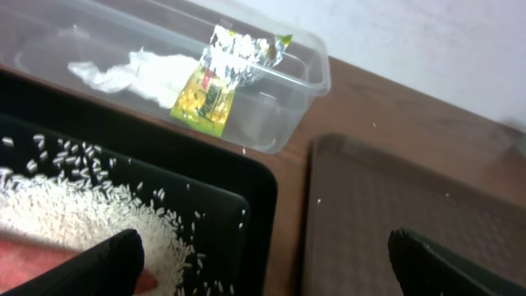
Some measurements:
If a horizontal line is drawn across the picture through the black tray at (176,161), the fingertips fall below it.
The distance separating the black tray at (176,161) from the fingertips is 15.8 cm.
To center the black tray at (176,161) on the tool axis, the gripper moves 7.6 cm left and 4.0 cm down.
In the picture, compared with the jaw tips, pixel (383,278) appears lower.
